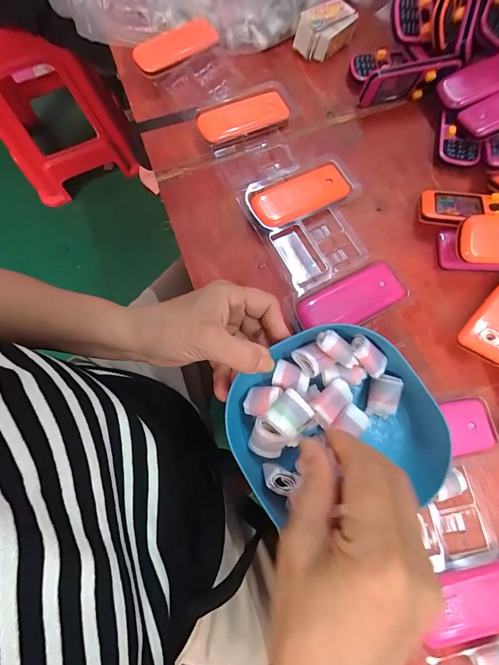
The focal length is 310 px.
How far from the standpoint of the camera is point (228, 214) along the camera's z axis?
33.7 cm

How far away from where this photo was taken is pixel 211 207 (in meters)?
0.34

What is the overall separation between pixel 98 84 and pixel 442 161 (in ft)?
2.74

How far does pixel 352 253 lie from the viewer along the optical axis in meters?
0.33

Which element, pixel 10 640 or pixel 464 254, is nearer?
pixel 10 640

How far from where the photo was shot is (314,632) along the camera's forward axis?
0.13 m

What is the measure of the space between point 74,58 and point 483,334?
961mm

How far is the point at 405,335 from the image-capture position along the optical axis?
0.29 m

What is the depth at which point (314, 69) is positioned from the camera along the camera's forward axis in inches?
14.98

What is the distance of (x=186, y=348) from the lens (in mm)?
213

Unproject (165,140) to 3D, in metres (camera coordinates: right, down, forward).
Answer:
(-0.098, -0.224, 0.358)

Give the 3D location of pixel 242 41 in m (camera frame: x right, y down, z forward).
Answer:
(-0.009, -0.356, 0.377)

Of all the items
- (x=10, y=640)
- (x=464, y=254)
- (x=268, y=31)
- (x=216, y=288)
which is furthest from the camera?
(x=268, y=31)

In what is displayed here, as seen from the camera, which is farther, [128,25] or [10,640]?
[128,25]

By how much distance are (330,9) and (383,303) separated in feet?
1.13

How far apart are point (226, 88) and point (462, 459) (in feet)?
1.56

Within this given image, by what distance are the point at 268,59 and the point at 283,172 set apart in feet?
0.57

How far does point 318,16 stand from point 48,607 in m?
0.55

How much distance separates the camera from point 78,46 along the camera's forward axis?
652mm

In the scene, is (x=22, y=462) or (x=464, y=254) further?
(x=464, y=254)

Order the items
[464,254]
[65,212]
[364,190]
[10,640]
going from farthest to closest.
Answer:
[65,212], [364,190], [464,254], [10,640]

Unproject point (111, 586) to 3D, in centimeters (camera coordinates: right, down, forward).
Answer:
(-8.0, 14.8, 18.0)

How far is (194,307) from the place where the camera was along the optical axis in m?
0.22
